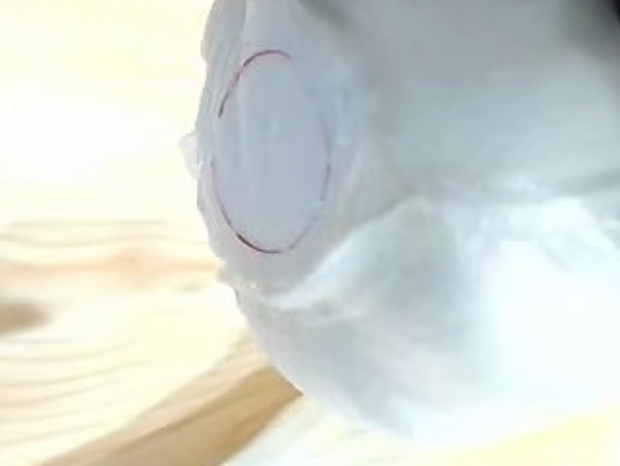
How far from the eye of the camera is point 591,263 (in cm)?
7.2

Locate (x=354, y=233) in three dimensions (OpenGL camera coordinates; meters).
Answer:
(0.006, 0.000, -0.078)

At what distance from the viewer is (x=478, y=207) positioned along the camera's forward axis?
68 millimetres

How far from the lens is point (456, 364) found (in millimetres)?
78

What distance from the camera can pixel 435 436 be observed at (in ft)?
0.291

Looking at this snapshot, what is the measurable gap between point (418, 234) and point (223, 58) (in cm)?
4.6

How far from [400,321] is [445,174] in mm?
22

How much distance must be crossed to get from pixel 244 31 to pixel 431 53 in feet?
0.108

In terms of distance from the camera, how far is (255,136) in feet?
0.296

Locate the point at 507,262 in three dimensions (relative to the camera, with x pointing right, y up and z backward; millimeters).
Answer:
(24, -4, -70)

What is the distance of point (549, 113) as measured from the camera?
64mm

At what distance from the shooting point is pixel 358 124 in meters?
0.076

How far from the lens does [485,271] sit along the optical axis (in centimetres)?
7.1

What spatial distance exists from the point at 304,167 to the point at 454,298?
0.092ft

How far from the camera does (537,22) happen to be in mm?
63

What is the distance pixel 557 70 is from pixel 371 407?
0.181 ft

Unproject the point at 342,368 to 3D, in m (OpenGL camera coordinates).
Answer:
(0.005, -0.020, -0.089)
